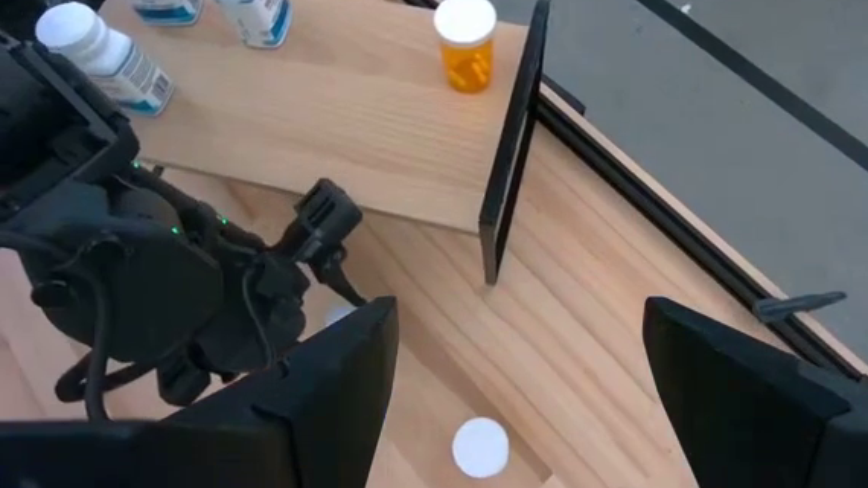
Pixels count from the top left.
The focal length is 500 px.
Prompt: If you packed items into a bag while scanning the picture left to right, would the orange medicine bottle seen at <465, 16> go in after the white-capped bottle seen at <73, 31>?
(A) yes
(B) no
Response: (A) yes

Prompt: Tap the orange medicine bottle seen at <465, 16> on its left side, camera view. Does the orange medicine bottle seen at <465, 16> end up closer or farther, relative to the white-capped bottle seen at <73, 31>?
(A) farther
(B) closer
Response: (A) farther

